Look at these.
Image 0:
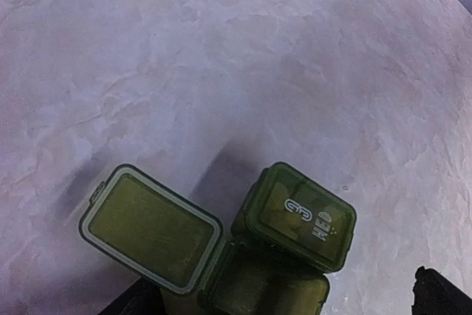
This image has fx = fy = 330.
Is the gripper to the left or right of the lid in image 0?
right

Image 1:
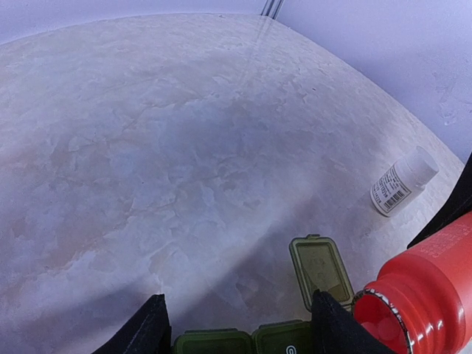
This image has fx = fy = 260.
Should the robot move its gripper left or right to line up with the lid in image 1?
right

